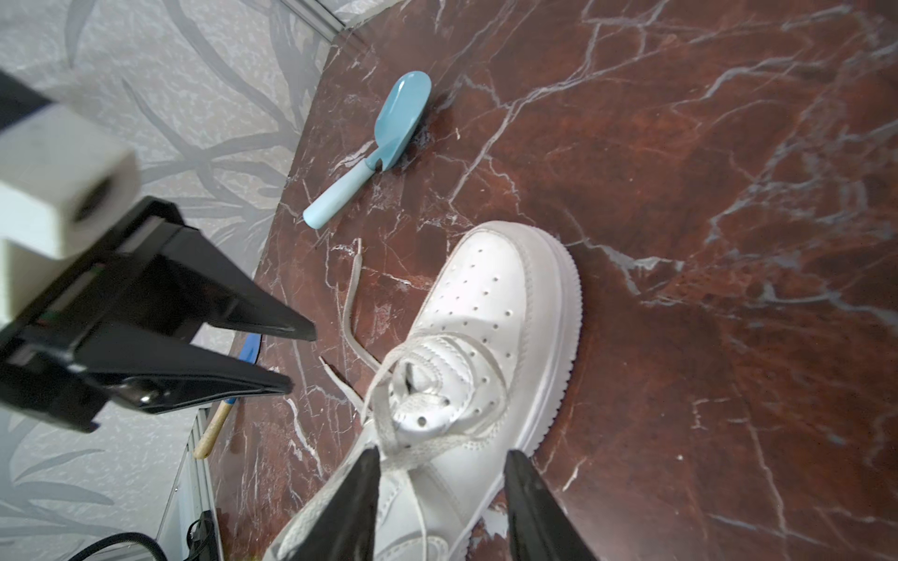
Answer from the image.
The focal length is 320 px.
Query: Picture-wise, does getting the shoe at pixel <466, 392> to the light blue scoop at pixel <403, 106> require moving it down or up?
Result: Up
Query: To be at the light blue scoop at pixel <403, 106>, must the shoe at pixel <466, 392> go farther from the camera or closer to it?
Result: Farther
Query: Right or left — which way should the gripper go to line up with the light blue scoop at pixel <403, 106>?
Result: Left
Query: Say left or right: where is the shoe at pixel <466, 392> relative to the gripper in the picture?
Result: Right
